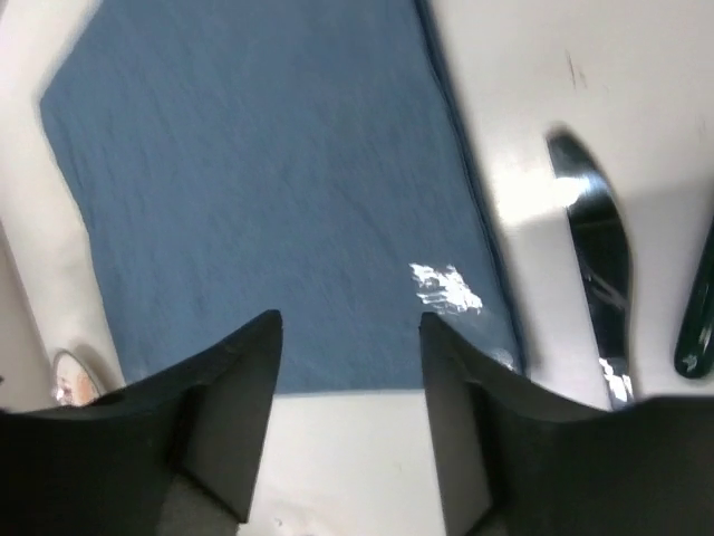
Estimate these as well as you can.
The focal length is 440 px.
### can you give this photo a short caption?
gripper over a tabletop with cloth and utensils

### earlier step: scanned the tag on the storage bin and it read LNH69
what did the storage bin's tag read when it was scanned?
the bin's tag read LNH69.

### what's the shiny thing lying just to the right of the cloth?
a knife blade, by the look of it

### How far is the surface at (358, 365) away from the surface at (221, 194)? In centimetres, please. A rough figure will do. Answer in JSON.
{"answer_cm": 17}

### In the actual world, the placemat at (268, 201) is how far from the surface at (394, 389)? In centimetres, please. A rough figure will do. Answer in JSON.
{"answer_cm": 15}

### Range to the surface at (353, 21)? In centimetres, please. A rough figure will do. Answer in JSON.
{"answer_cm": 23}

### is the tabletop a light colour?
yes, it is

### please estimate depth for the placemat at (268, 201)
In centimetres, please. A rough figure will do. Answer in JSON.
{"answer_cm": 30}

